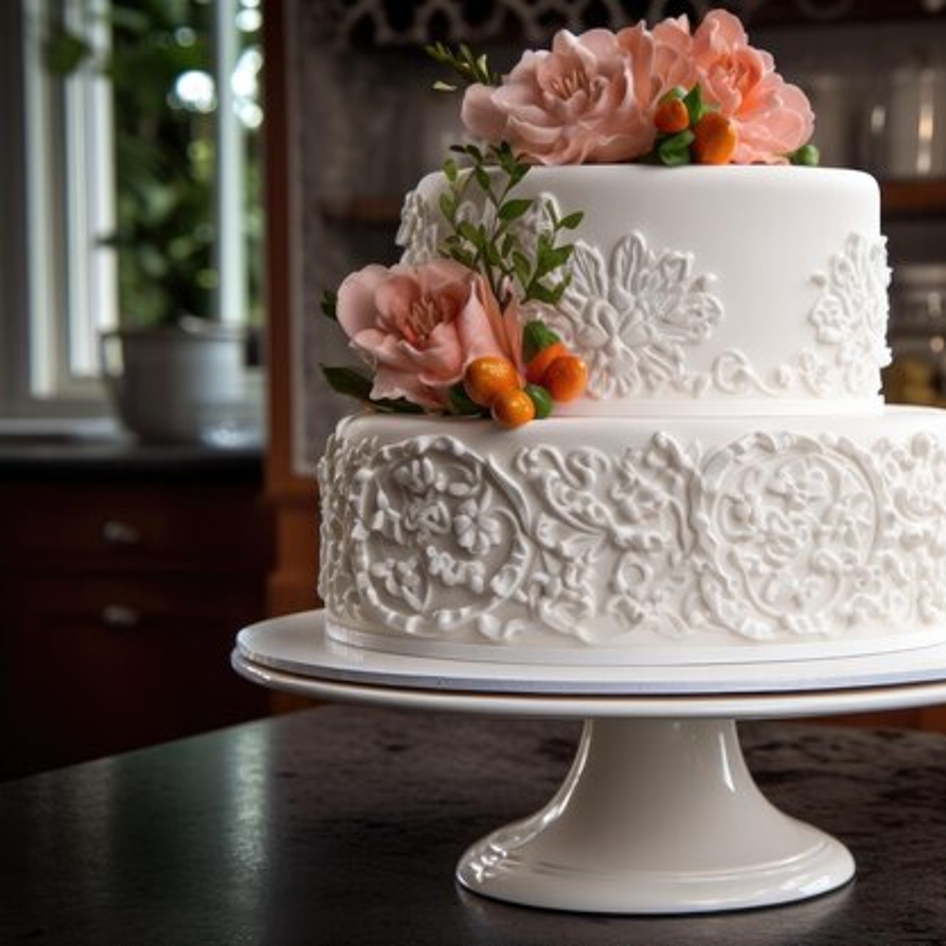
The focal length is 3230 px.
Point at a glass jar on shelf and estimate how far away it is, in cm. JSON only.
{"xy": [933, 339], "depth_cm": 263.5}
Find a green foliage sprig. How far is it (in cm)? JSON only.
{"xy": [504, 230], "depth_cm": 128.3}
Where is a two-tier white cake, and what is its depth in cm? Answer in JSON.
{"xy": [670, 448], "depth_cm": 124.6}
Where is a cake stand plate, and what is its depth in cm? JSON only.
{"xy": [654, 765], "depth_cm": 128.7}
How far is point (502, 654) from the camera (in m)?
1.248
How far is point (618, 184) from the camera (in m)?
1.292
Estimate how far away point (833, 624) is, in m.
1.272
